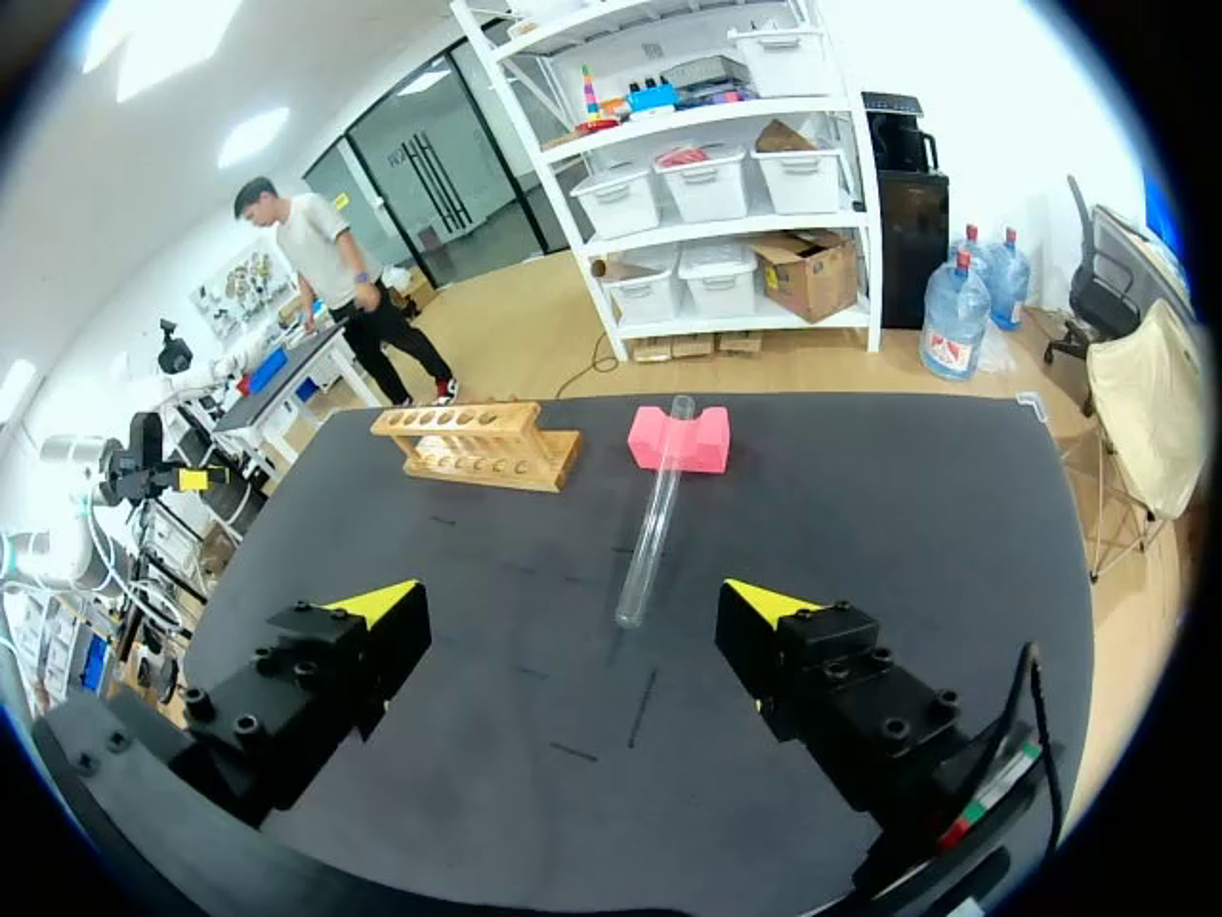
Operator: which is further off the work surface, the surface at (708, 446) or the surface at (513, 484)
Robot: the surface at (708, 446)
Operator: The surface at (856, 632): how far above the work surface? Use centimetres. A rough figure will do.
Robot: 19 centimetres
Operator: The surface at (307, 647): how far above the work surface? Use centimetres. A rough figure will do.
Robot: 23 centimetres
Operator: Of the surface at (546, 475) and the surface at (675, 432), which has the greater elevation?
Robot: the surface at (675, 432)
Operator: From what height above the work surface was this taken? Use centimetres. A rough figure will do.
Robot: 28 centimetres
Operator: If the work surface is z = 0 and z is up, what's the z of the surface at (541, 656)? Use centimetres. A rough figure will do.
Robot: 0 centimetres
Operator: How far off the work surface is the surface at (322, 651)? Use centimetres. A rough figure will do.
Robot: 23 centimetres
